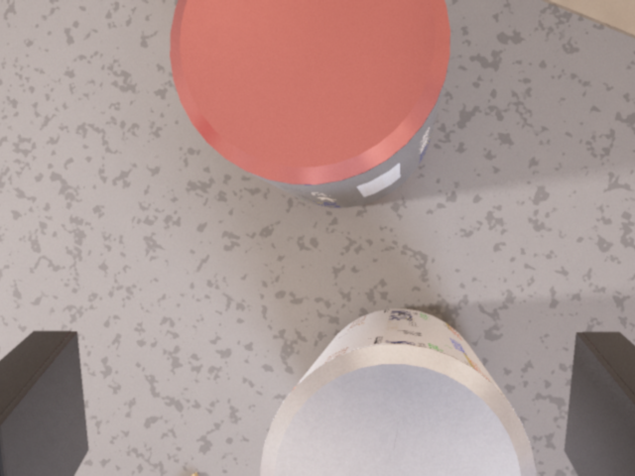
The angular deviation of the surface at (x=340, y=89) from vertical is 90 degrees.
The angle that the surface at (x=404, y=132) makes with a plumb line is 45 degrees.
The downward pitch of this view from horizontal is 83 degrees.
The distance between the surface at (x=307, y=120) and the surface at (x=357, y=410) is 73 mm.
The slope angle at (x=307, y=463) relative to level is 0 degrees.
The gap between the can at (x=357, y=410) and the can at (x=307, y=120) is 42 mm.
